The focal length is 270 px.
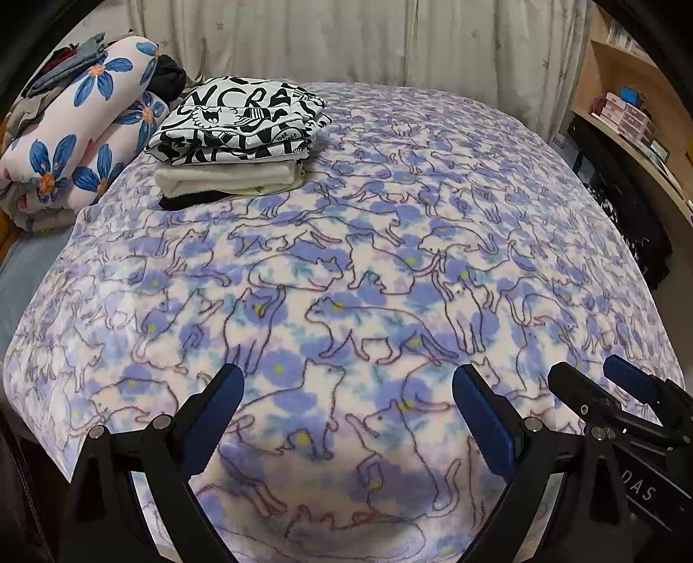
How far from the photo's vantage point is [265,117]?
0.392m

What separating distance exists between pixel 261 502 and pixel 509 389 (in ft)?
0.869

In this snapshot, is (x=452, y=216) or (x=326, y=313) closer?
(x=326, y=313)

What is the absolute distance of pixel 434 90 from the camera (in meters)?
0.939

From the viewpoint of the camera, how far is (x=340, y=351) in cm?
26.4

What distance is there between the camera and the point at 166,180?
367mm

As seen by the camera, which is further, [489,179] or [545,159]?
[545,159]

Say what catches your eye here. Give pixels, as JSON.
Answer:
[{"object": "curtain", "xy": [346, 39]}]

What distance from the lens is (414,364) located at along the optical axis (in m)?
0.257

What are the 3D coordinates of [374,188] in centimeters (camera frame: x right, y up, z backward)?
(5.2, 18.7, -44.6)

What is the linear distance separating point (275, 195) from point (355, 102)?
57.0 centimetres

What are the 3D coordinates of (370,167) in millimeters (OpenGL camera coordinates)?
(50, 251, -486)

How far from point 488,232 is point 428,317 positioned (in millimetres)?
224

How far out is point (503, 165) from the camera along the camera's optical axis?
1.803 ft

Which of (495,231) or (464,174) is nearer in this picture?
(495,231)

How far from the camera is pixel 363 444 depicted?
20.2cm

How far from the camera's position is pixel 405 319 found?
0.289 metres

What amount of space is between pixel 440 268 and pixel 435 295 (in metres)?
0.048
